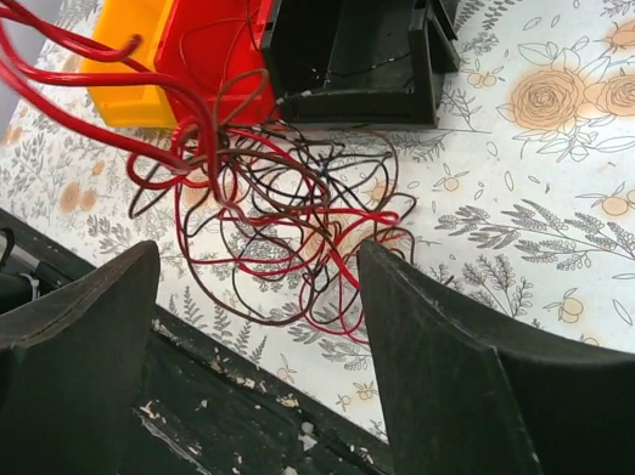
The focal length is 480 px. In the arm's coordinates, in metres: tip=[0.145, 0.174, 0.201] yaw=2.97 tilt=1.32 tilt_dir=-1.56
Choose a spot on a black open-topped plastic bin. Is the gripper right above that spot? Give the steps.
Black open-topped plastic bin: at (357, 45)
Going straight down, the gripper lands at: (440, 317)
Error right in the picture: about -0.036 m
Error up in the picture: about 0.219 m
Picture right, in the arm's axes = (cos(yaw), sin(yaw)) = (cos(2.97), sin(2.97)) = (-0.985, 0.171)
Picture up, in the arm's axes = (-sin(yaw), cos(yaw)) = (-0.171, -0.985)
Move = error right * picture right + error up * picture up = -0.036 * (-0.985, 0.171) + 0.219 * (-0.171, -0.985) = (-0.002, -0.222) m
Goal = tip + move = (0.145, 0.174) + (-0.002, -0.222) = (0.143, -0.048) m
Distance to move = sqrt((-0.002)^2 + (-0.222)^2) = 0.222 m
Lined up (within 0.02 m)? 0.222 >= 0.02, so no
